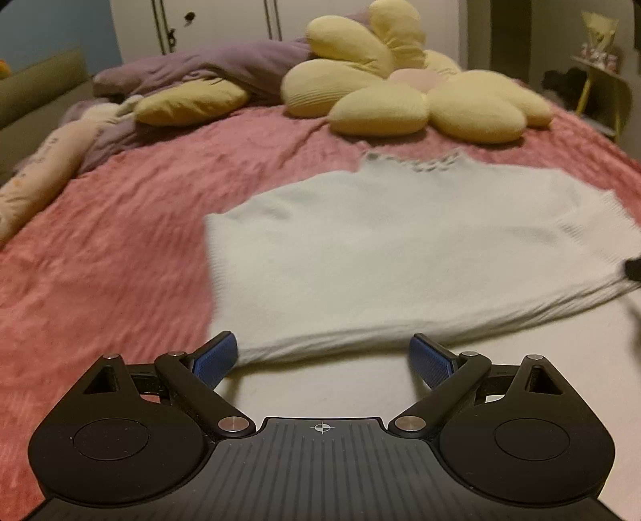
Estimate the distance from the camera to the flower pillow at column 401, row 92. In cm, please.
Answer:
About 39.1 centimeters
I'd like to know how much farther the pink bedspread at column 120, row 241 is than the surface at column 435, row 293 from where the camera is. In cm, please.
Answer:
About 11.4 centimeters
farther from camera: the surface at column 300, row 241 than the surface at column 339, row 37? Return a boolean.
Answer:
False
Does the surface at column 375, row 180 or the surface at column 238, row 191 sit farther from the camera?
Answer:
The surface at column 238, row 191
